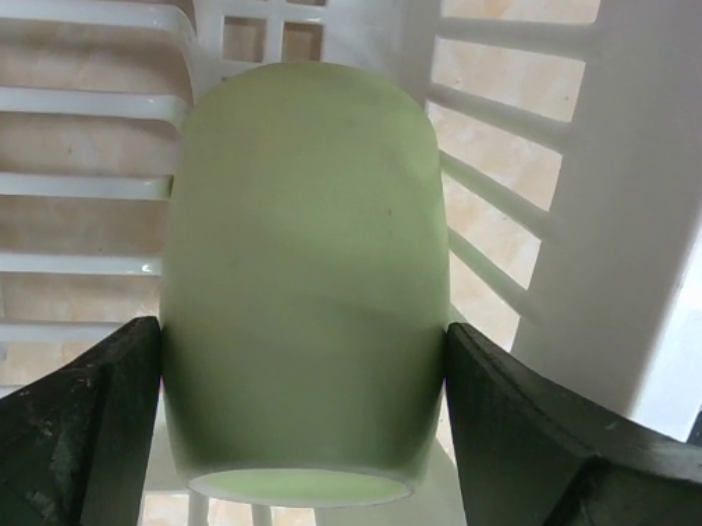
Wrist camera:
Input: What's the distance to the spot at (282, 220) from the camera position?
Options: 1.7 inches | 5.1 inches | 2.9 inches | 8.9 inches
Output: 5.1 inches
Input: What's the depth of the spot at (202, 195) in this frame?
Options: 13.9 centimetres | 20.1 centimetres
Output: 13.9 centimetres
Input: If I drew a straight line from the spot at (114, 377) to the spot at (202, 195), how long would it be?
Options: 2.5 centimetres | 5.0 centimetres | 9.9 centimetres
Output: 5.0 centimetres
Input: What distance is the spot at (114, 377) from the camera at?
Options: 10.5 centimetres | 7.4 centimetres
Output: 10.5 centimetres
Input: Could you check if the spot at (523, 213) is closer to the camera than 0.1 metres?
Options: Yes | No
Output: No
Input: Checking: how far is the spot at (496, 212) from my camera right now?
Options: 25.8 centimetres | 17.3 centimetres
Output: 25.8 centimetres
